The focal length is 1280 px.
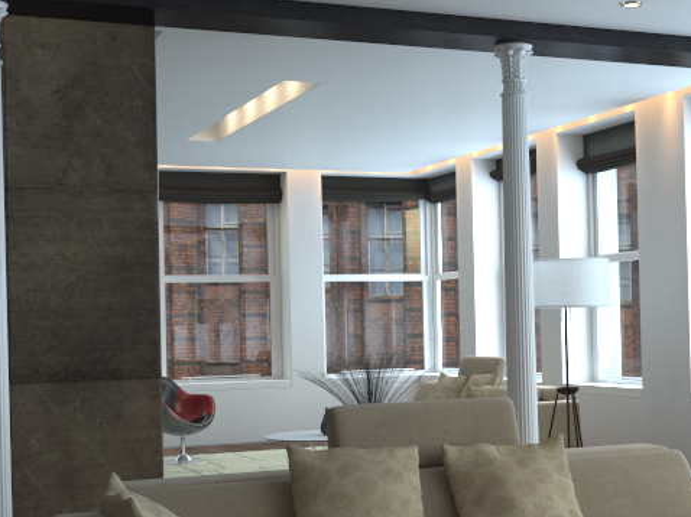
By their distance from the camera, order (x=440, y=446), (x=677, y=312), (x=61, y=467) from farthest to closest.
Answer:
(x=677, y=312) → (x=61, y=467) → (x=440, y=446)

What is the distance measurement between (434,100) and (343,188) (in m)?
5.00

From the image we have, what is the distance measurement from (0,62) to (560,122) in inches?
227

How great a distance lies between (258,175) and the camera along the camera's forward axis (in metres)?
14.6

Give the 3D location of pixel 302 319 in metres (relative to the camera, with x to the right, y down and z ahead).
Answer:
(-0.47, 0.69, 14.42)

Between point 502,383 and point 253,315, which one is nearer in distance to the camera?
point 502,383

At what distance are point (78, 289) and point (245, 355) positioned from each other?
7.68 m

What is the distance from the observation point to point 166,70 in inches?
346

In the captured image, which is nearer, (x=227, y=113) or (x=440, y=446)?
(x=440, y=446)

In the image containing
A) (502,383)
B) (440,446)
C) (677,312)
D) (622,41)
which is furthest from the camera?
(502,383)

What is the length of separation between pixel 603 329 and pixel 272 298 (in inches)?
173

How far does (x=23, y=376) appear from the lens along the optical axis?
22.3 ft

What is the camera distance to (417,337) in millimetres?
15228

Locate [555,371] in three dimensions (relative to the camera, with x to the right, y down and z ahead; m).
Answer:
(1.96, 1.06, 11.81)

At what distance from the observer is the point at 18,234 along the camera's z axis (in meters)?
6.82

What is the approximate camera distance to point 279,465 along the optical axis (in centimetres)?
1155

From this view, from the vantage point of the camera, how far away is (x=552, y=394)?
10588mm

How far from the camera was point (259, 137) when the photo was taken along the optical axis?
469 inches

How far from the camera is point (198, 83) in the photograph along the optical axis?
9.25 metres

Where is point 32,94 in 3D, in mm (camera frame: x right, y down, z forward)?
(-1612, -848, 6892)

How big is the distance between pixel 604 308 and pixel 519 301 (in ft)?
14.4

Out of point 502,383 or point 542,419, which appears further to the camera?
point 502,383

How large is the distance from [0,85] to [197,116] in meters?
4.12
